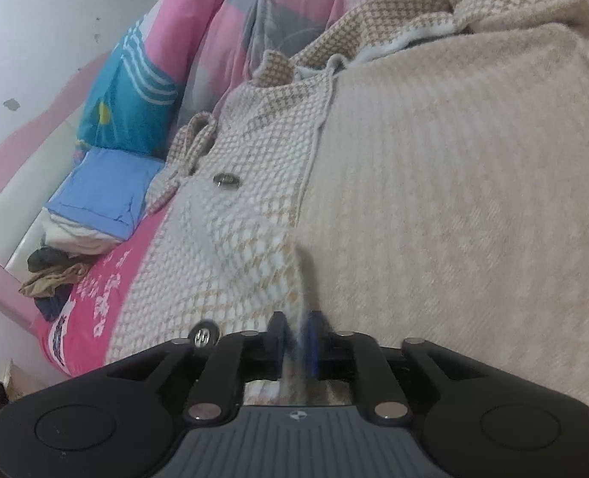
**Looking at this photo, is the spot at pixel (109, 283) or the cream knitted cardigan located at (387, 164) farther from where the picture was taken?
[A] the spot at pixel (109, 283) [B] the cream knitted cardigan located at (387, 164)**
A

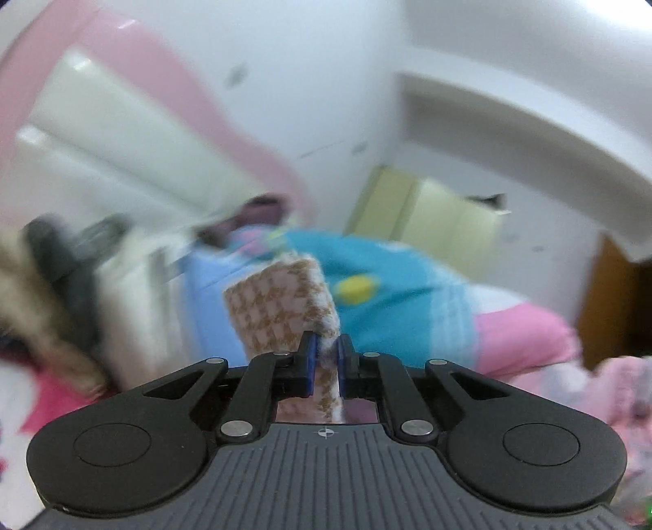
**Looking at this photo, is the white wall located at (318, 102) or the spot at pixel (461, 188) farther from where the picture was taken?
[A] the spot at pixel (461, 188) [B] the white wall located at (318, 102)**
A

